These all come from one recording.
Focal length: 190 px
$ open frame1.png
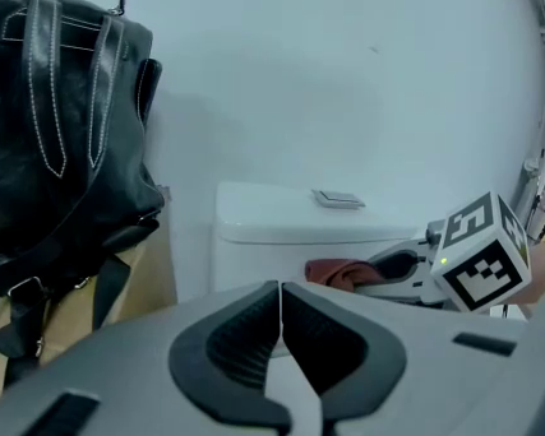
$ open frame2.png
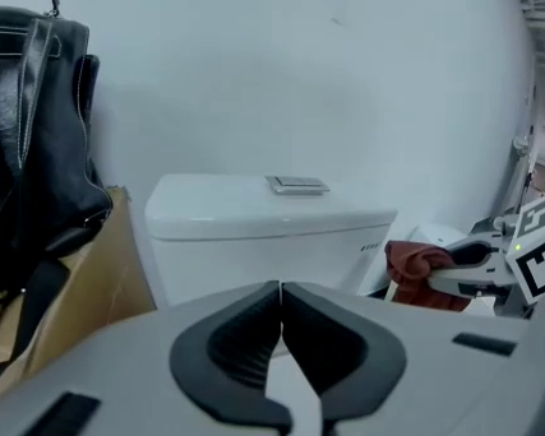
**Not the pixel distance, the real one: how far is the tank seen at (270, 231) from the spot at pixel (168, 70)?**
Looks like 31.8 cm.

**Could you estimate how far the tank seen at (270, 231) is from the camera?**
That's 20.7 cm.

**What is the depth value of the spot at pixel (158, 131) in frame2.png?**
Estimated at 29.6 cm.

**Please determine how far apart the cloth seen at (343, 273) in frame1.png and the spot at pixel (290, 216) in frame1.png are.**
The distance is about 9.9 cm.

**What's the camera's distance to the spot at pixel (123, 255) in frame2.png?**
Approximately 31.1 cm.

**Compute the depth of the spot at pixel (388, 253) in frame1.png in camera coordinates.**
About 24.1 cm from the camera.

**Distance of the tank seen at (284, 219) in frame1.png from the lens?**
22.9 cm or so.

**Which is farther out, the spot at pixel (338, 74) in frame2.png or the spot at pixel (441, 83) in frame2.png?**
The spot at pixel (441, 83) in frame2.png is further away.

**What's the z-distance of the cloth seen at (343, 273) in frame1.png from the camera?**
Its depth is about 23.1 cm.

